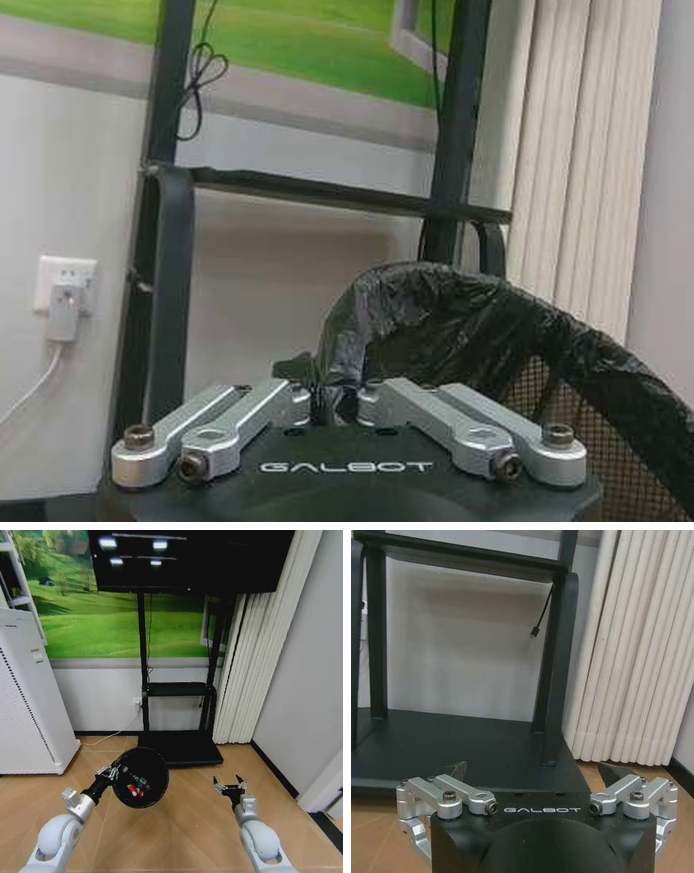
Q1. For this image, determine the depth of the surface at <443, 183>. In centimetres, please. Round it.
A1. 112 centimetres.

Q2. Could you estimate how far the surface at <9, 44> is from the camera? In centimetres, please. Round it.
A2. 84 centimetres.

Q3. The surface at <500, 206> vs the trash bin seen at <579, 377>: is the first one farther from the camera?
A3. Yes.

